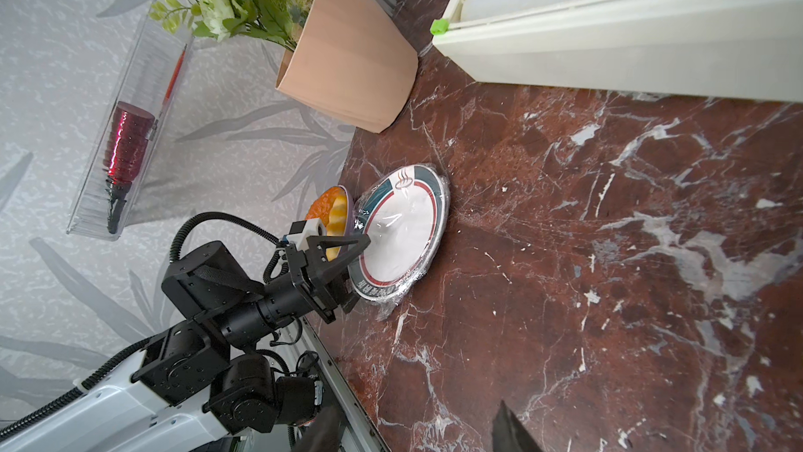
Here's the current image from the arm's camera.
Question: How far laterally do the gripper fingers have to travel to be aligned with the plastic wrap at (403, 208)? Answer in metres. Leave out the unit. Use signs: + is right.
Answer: -0.017

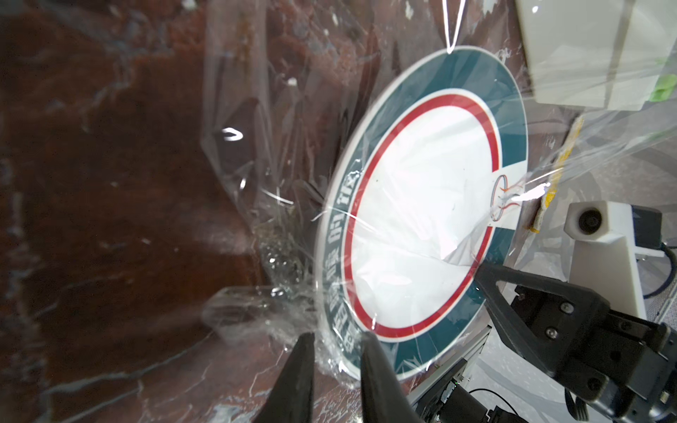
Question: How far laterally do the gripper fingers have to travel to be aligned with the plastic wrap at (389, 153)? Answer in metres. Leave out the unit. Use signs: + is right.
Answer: 0.024

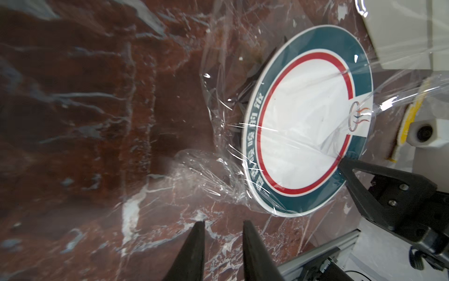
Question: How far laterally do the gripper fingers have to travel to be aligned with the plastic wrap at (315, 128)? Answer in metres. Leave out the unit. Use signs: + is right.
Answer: 0.110

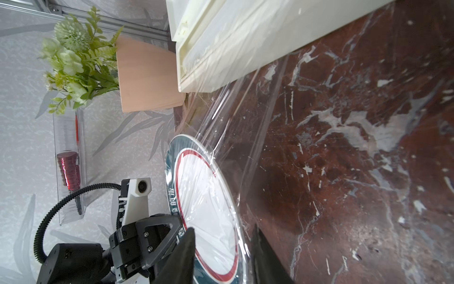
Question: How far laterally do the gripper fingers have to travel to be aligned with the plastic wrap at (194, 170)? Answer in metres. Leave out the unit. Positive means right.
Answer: -0.035

